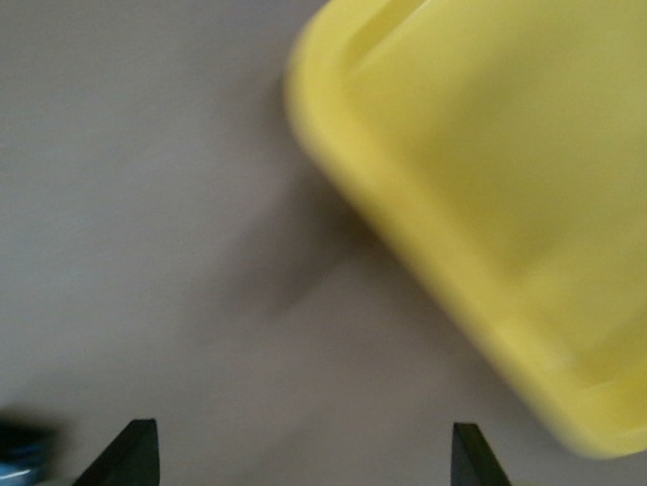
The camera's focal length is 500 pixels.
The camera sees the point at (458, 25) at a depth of 8.3 in.
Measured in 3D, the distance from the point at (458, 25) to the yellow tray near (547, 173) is 3.1 in.
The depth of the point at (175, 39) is 8.1 in.
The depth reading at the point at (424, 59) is 8.4 in.
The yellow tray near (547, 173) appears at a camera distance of 9.1 in.
